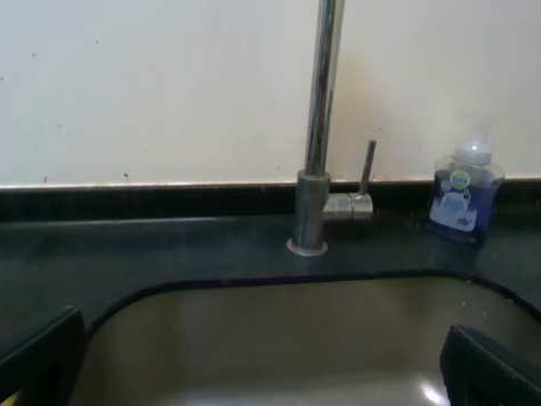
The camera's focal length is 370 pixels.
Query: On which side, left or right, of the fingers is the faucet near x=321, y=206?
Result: right
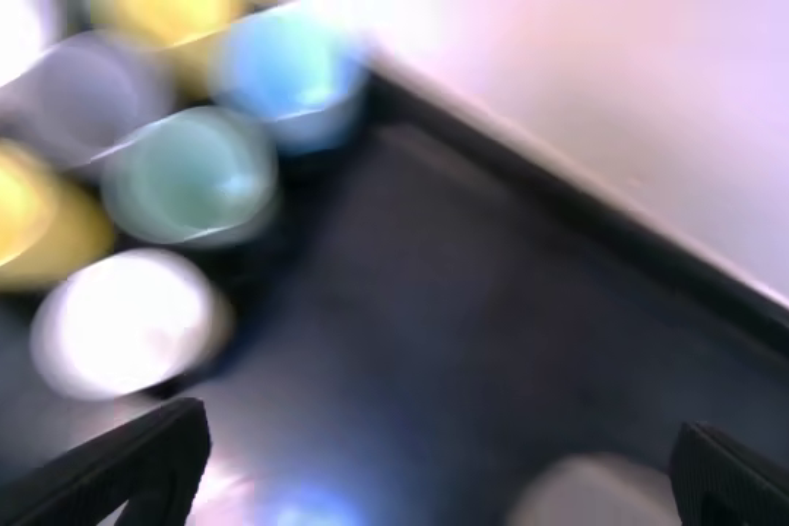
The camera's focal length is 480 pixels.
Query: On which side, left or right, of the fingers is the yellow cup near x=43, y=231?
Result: left
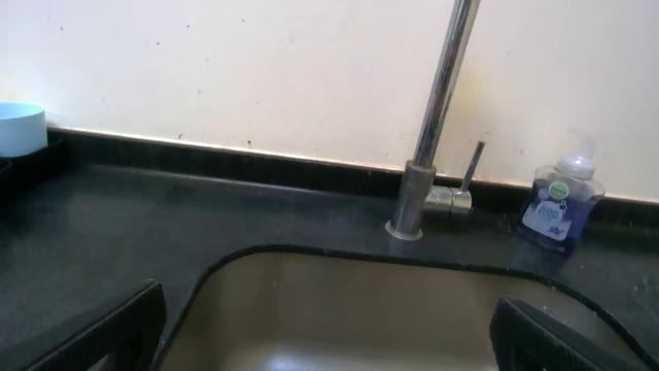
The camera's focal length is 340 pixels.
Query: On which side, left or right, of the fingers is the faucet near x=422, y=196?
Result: right
